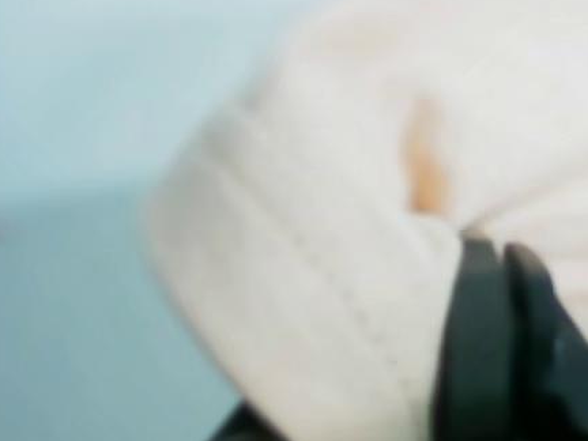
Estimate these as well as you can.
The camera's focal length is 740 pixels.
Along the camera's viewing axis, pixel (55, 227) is 31.7 cm out.
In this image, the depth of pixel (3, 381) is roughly 31.5 cm.
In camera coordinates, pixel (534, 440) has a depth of 9.1 cm.
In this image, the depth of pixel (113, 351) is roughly 30.0 cm.
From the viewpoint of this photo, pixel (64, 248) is 31.4 cm away.
